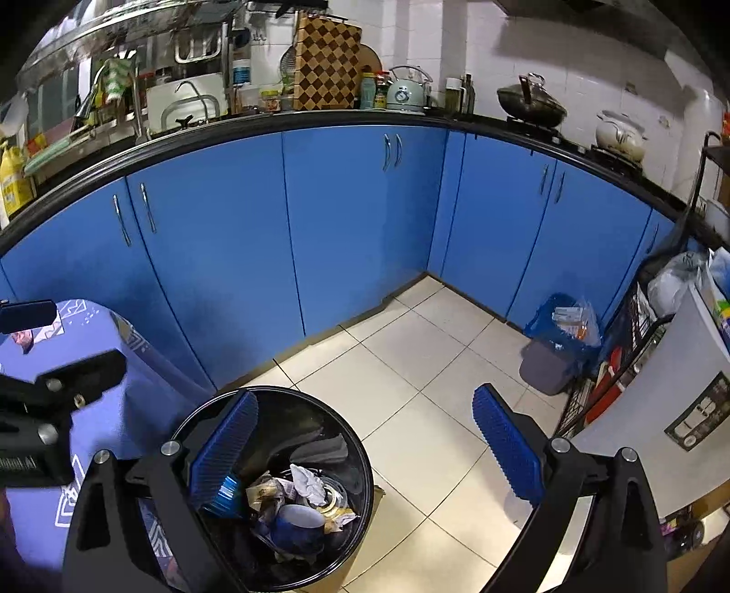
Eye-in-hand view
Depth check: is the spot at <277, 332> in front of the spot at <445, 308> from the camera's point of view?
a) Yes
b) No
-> a
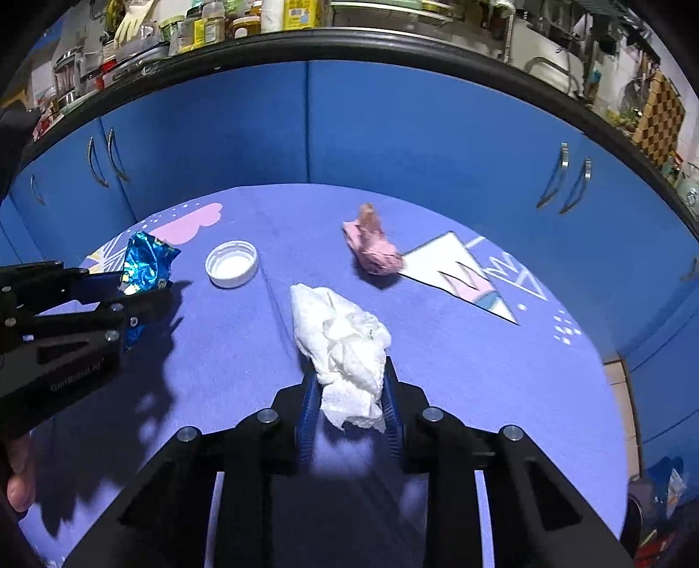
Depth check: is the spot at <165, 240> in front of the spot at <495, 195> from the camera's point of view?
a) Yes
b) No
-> a
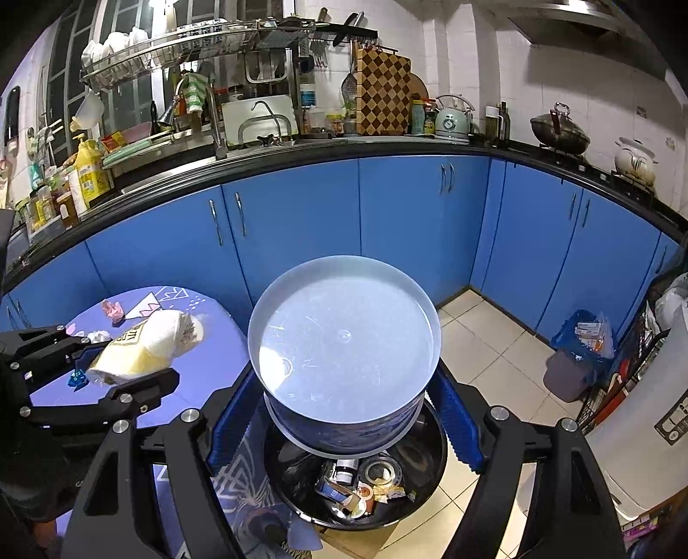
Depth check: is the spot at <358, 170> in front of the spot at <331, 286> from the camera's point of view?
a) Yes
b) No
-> b
